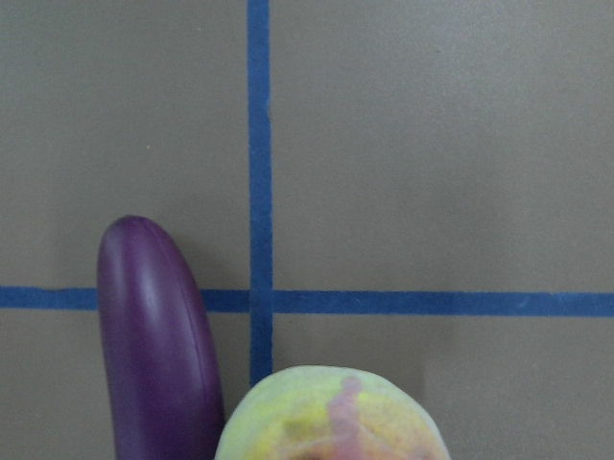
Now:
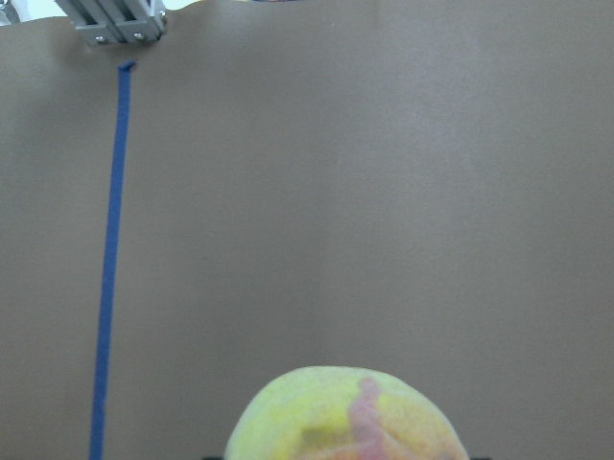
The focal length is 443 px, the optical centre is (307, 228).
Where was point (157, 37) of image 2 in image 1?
out of view
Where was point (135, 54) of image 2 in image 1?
out of view
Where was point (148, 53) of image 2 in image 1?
out of view
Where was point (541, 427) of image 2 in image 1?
out of view
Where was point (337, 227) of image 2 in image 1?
out of view
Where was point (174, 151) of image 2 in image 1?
out of view
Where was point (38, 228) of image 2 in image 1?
out of view
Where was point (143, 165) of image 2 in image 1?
out of view
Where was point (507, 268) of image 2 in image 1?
out of view
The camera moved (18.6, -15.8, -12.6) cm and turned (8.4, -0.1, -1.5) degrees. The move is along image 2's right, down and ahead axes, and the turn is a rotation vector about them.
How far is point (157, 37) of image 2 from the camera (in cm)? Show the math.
Same point in image 1: out of view, so can't triangulate
Depth by eye ≈ 38.0 cm
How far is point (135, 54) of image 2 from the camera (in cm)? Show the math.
Same point in image 1: out of view, so can't triangulate
Depth by eye ≈ 38.0 cm
